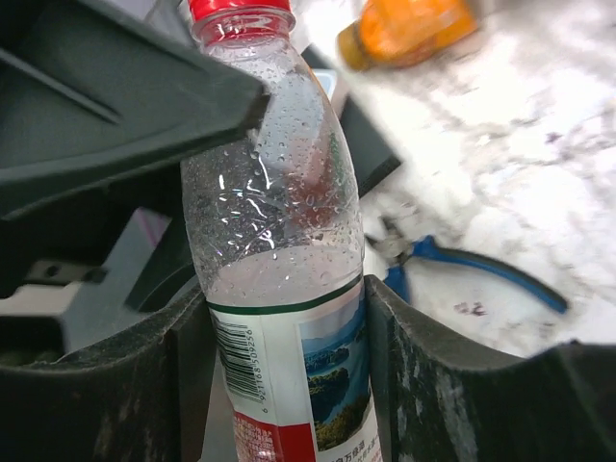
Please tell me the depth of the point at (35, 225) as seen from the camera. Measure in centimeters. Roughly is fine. Roughly 14 centimeters.
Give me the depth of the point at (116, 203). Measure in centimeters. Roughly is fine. Looks like 17 centimeters.
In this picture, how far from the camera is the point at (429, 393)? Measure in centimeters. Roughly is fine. The camera is 6 centimeters from the point at (429, 393).
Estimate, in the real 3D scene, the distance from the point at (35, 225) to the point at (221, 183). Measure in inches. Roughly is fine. That's roughly 4 inches.
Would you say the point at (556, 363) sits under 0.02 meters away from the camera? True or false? False
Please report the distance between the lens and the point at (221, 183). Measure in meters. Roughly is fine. Maybe 0.10 meters.
